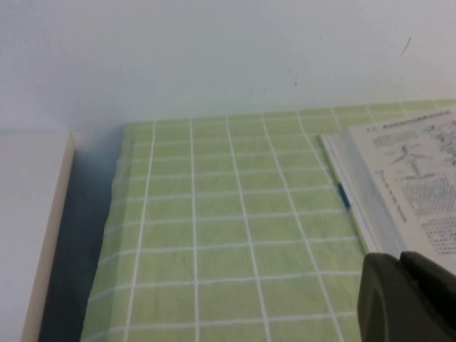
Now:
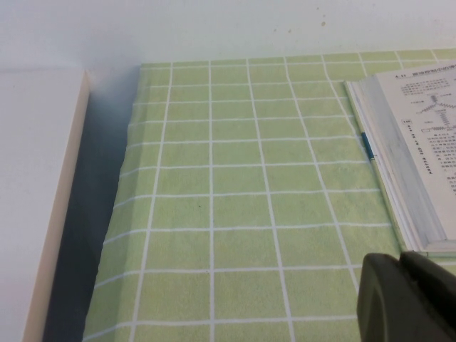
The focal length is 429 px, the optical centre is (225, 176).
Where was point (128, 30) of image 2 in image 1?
[113, 92]
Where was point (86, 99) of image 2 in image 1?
[71, 158]
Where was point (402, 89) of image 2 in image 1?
[374, 141]
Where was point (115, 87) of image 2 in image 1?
[99, 145]
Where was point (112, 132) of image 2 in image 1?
[96, 189]
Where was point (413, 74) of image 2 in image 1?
[383, 127]
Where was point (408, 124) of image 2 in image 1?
[381, 174]
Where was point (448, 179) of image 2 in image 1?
[422, 226]
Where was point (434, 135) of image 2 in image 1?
[407, 184]
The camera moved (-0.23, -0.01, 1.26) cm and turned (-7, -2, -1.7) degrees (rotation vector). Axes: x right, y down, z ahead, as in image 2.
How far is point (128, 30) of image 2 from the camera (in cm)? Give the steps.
In image 1: (113, 92)
Lens distortion: small
Without the rotation = (113, 92) rotated by (7, 2, 1.7) degrees = (129, 34)
Shift in y = 34 − 30 = 4 px, too small to triangulate
Estimated depth ≈ 55.3 cm
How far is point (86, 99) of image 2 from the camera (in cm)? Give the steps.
In image 1: (71, 158)
Lens distortion: small
Without the rotation = (71, 158) rotated by (7, 2, 1.7) degrees = (87, 101)
Shift in y = 101 − 99 = 2 px, too small to triangulate
Estimated depth ≈ 55.9 cm
